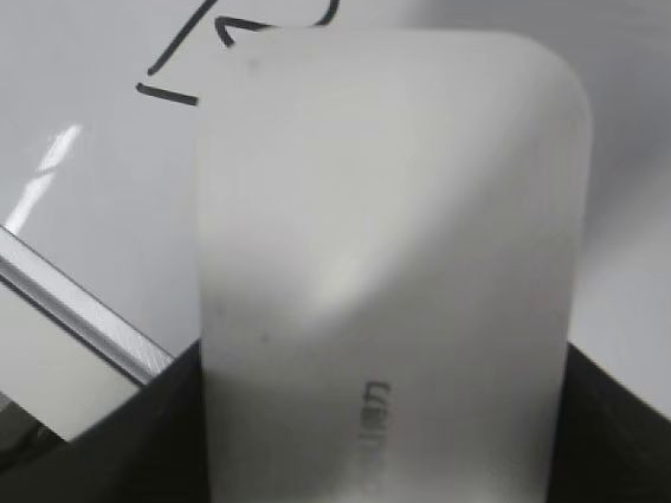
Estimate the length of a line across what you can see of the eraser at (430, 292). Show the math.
Real span ≈ 6.0 cm
Edge pixels: (201, 292), (572, 292)
Apparent span = 572 − 201 = 371 px
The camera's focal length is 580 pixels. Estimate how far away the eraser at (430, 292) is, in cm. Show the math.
Depth = focal length × real span / apparent span = 580 × 6.0 / 371 = 9.4 cm
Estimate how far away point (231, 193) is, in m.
0.089
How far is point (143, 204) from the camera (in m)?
0.247
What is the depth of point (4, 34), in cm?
24.5
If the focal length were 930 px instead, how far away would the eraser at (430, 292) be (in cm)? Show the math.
Depth = focal length × real span / apparent span = 930 × 6.0 / 371 = 15.0 cm
